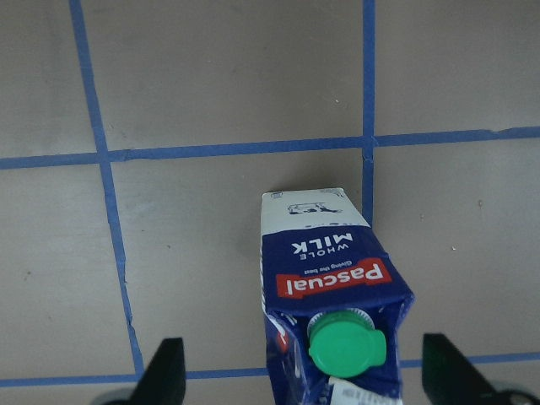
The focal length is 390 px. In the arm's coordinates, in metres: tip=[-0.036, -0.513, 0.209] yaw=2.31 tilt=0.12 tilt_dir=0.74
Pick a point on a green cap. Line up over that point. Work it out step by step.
Green cap: at (346, 343)
Going straight down, the gripper lands at: (296, 307)
Error right in the image ≈ 0.023 m
Error up in the image ≈ -0.014 m
Image right, in the arm's axes = (cos(yaw), sin(yaw)) = (cos(2.31), sin(2.31)) = (-0.674, 0.739)
Image up, in the arm's axes = (-sin(yaw), cos(yaw)) = (-0.739, -0.674)
Move = error right × image right + error up × image up = 0.023 × (-0.674, 0.739) + (-0.014) × (-0.739, -0.674) = (-0.005, 0.026) m
Target = tip + move = (-0.036, -0.513) + (-0.005, 0.026) = (-0.041, -0.487) m
Distance to move = √((-0.005)² + 0.026²) = 0.026 m
Lined up before moving (within 0.02 m)? 0.026 ≥ 0.02, so no
